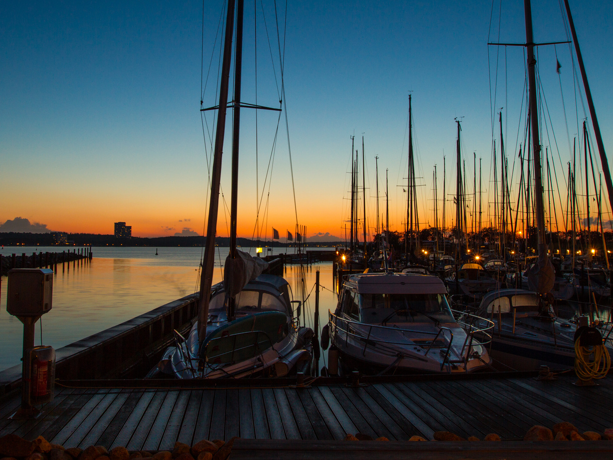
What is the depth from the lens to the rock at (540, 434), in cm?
470.3
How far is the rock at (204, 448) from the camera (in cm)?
449.2
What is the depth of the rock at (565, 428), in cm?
489.5
